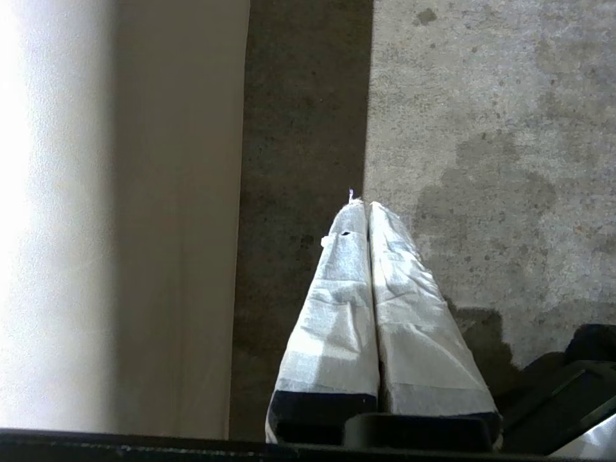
I want to know how far the surface at 499,314 is from the camera.
Answer: 550 millimetres
How far is the surface at 367,109 away from the surface at 464,57?
Answer: 143 millimetres
How far is the surface at 464,57 from me, looking through this camera?
Answer: 538 millimetres
What depth does the camera see the surface at 329,165 at?
Answer: 558 millimetres
What is the depth value of the surface at 482,163?
Answer: 542 millimetres
Give an estimate of the distance between the surface at 329,165 and the surface at 499,314.
Answer: 305 millimetres
